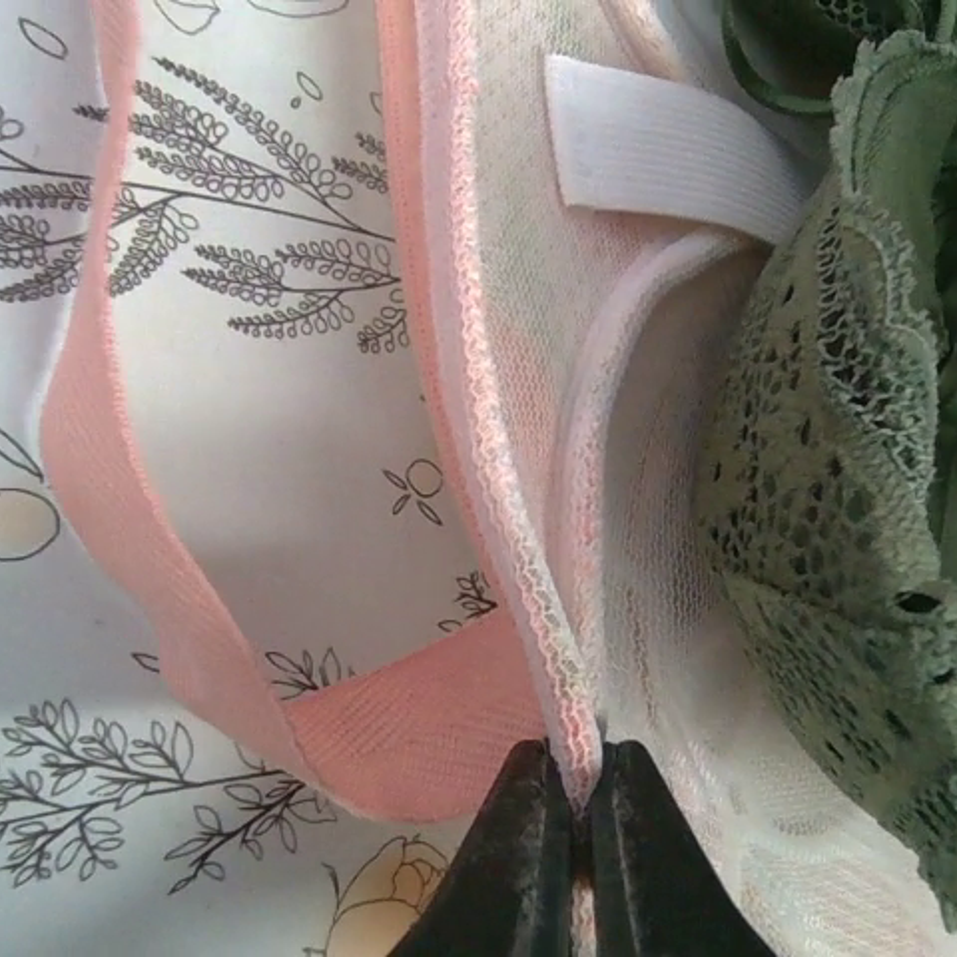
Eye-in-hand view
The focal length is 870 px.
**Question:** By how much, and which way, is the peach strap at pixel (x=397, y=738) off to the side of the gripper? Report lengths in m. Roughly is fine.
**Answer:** 0.02 m to the left

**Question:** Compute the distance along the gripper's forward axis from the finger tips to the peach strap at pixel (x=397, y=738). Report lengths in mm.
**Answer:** roughly 13 mm

